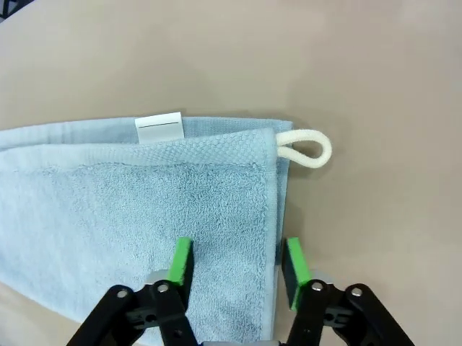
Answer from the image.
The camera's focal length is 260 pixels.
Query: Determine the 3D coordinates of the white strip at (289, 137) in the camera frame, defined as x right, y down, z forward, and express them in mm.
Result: (29, -21, 129)
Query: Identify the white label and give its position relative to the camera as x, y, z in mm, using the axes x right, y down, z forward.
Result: (-42, -31, 152)
